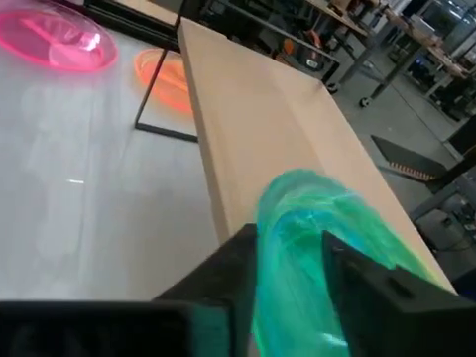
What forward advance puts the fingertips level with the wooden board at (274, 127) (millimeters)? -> approximately 166 millimetres
